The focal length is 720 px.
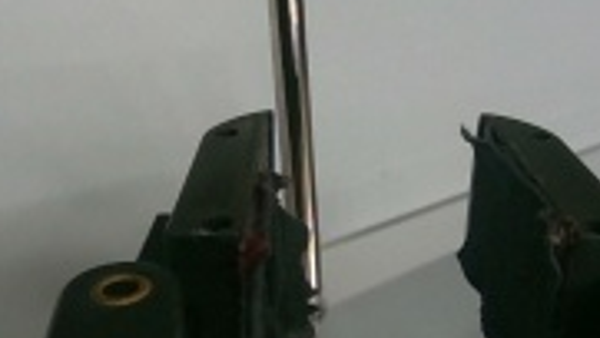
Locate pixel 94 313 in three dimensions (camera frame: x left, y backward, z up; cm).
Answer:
(1.9, -6.8, -1.4)

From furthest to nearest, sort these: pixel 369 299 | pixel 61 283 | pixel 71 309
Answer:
pixel 369 299 → pixel 61 283 → pixel 71 309

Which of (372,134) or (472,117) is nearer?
(372,134)

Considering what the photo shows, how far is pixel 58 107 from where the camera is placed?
0.15 metres

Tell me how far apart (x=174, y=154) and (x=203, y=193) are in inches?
2.94

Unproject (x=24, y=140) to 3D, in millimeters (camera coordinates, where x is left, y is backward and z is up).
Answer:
(55, -144, 6)

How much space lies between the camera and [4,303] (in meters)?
0.12

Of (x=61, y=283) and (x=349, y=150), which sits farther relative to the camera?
(x=349, y=150)

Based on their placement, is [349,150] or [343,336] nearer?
[343,336]

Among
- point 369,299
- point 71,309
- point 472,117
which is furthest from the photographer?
point 472,117

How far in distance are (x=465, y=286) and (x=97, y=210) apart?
8.5 centimetres

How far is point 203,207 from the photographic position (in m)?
0.08

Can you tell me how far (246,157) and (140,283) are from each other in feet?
0.08

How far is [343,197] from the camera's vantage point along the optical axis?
6.63 inches

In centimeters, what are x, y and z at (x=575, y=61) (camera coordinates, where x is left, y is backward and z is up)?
(-9.4, -24.3, 3.7)

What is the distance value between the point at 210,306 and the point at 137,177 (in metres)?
0.08

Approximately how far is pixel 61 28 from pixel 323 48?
0.07 metres

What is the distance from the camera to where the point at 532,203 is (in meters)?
0.08

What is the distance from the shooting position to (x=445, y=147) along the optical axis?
0.19 metres

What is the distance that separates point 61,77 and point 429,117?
9.7cm

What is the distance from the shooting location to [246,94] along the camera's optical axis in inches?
6.90

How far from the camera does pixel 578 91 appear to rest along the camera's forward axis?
9.21 inches

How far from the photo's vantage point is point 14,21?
0.16m
